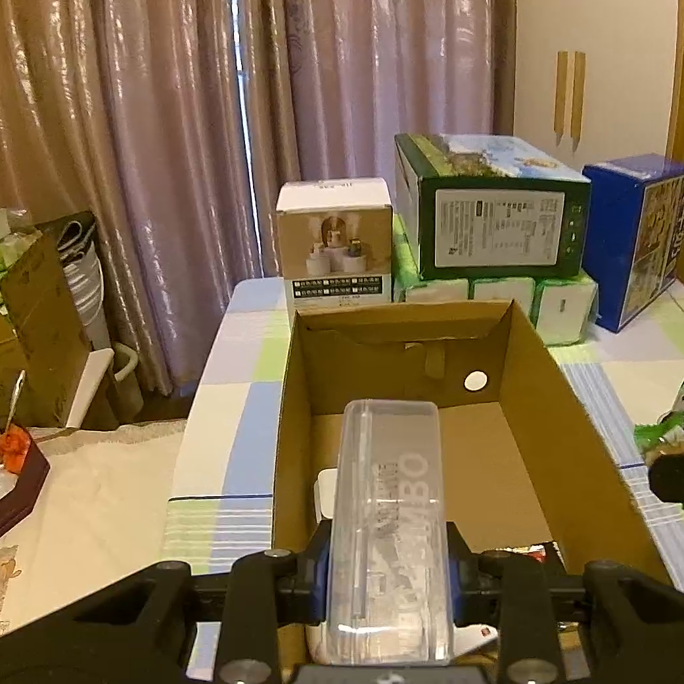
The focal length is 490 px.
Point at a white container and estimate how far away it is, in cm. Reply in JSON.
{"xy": [389, 578], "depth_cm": 11.4}
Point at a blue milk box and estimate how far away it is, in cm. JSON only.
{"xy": [641, 196], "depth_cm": 51.6}
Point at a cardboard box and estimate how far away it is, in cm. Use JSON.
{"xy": [485, 205], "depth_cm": 50.2}
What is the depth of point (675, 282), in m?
0.784
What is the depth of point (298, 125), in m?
1.296
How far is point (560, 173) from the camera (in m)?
0.506
